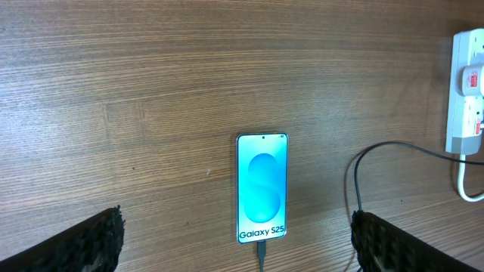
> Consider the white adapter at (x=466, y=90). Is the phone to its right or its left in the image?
Left
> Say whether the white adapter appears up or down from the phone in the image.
Up
